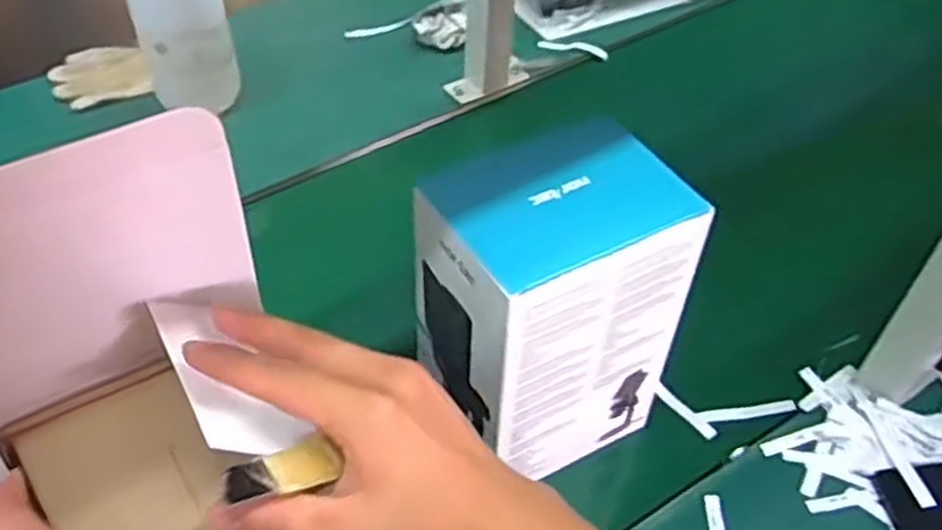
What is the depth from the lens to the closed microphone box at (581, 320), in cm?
60.1
